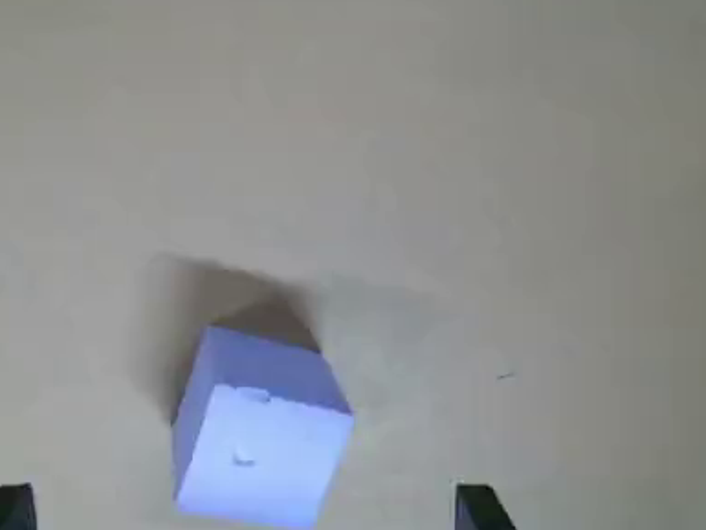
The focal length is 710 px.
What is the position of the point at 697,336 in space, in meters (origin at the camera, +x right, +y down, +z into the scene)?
(0.182, 0.038, 0.395)

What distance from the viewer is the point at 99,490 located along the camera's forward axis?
1.102 ft

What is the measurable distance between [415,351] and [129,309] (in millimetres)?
139

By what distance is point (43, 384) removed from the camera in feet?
1.03

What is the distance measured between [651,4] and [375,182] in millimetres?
150

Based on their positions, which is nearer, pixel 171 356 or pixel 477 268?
pixel 171 356

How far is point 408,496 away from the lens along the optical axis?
0.38m

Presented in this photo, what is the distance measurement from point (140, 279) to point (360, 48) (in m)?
0.14

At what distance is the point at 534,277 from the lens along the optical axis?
359 millimetres

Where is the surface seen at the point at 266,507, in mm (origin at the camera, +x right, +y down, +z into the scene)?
(-36, 99, 291)

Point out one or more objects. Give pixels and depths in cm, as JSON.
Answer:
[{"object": "purple block", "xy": [261, 430], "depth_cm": 28.1}]

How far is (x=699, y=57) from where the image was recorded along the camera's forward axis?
1.133 ft

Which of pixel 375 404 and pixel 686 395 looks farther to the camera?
pixel 686 395

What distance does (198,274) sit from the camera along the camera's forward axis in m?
0.32

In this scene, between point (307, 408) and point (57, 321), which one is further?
point (57, 321)

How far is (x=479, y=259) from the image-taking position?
0.35 metres

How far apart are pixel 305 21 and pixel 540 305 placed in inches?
7.12

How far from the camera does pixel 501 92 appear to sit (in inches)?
12.83
